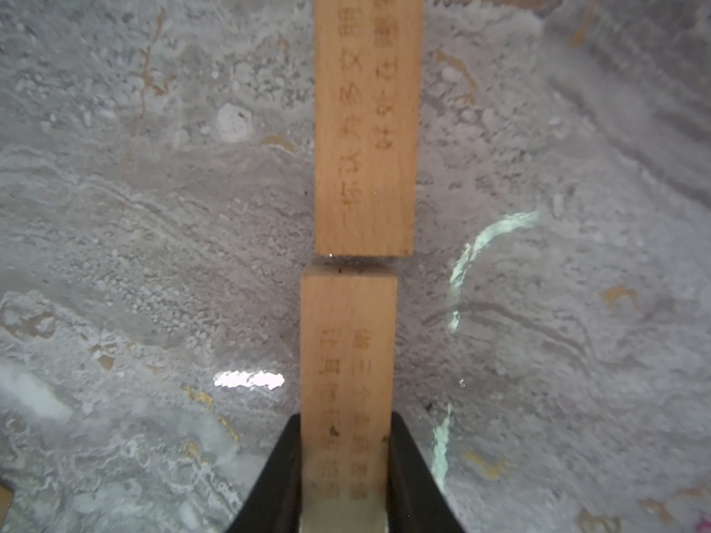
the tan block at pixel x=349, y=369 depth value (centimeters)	7.9
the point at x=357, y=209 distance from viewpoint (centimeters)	7.3
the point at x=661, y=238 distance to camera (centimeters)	8.7
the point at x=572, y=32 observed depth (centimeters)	7.9
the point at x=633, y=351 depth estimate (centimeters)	9.3
